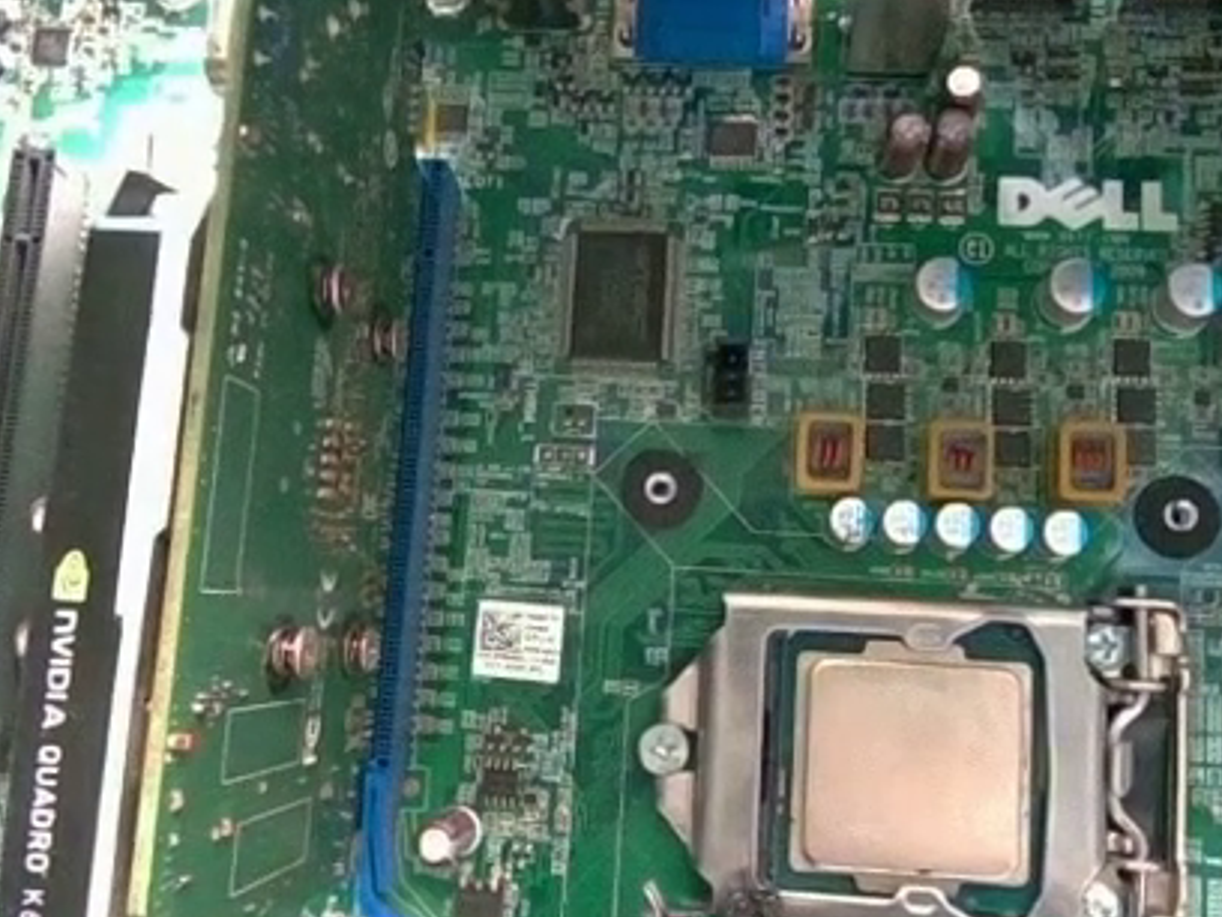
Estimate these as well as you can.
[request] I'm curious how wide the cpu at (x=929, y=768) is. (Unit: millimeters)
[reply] 32 mm
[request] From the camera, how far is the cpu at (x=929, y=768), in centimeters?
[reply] 16.3 cm
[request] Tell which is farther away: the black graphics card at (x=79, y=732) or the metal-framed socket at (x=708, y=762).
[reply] the metal-framed socket
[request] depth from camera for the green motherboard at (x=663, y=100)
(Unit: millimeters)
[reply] 185 mm
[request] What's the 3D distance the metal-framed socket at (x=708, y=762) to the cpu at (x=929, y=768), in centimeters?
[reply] 3.0 cm
